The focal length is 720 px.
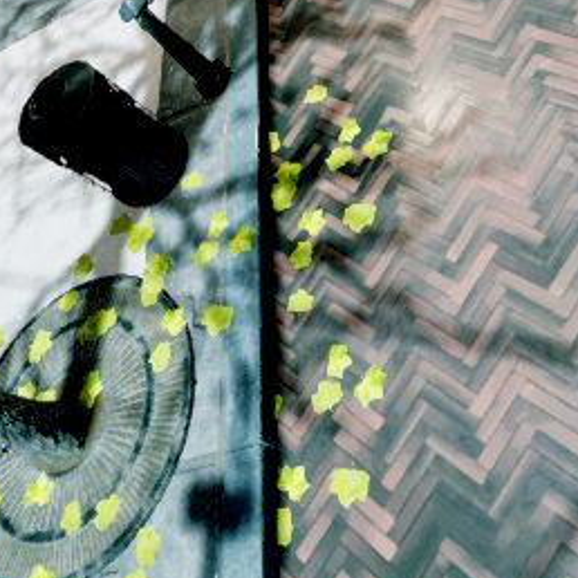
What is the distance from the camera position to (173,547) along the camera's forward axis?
3.94m

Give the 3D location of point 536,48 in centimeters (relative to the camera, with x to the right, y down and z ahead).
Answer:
(144, -141, 389)

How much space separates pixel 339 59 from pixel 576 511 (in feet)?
10.5

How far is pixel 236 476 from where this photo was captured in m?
3.86

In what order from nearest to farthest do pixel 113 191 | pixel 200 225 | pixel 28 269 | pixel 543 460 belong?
1. pixel 543 460
2. pixel 200 225
3. pixel 113 191
4. pixel 28 269

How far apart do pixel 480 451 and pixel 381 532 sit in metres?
0.60

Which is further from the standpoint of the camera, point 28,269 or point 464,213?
point 28,269

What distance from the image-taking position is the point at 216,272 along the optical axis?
449 cm

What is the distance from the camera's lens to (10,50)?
714 cm

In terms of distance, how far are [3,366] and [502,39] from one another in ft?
12.8

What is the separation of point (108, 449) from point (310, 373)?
128 cm

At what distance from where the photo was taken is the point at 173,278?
468 cm

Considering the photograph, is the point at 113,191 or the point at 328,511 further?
the point at 113,191

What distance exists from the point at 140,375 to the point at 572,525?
2.60 metres

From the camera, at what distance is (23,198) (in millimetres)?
5991

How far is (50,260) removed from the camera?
5472 millimetres

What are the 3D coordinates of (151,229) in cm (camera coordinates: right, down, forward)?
(-87, -42, 491)

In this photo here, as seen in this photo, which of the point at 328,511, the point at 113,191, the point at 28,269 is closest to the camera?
the point at 328,511

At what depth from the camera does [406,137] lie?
4.20 meters

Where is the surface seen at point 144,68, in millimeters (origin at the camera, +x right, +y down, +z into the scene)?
(-1102, -1767, 5773)

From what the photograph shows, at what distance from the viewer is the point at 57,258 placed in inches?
214

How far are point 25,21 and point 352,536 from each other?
5977mm

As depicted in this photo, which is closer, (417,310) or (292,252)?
(417,310)
